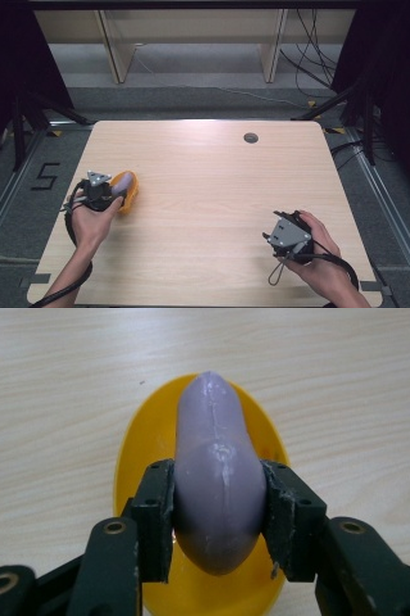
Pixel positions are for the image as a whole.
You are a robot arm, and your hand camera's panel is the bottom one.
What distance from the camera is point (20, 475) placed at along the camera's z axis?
0.605ft

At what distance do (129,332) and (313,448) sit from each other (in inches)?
8.11

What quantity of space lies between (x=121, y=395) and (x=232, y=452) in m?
0.171

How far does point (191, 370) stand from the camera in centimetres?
24.5

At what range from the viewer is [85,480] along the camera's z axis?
184 millimetres

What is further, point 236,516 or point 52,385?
point 52,385

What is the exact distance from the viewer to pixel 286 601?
0.488ft

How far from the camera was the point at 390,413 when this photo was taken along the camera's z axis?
223 mm

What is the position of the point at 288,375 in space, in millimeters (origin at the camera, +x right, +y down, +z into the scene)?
(73, -75, 245)

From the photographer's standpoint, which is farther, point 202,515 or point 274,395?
point 274,395

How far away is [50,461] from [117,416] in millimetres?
58

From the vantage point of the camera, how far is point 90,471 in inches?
7.39

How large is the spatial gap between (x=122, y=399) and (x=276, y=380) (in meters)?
0.131

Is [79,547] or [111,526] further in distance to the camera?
[79,547]

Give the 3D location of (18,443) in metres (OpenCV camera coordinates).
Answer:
(-0.137, -0.014, 0.198)

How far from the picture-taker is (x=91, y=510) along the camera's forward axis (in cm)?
17.3

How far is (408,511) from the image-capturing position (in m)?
0.179
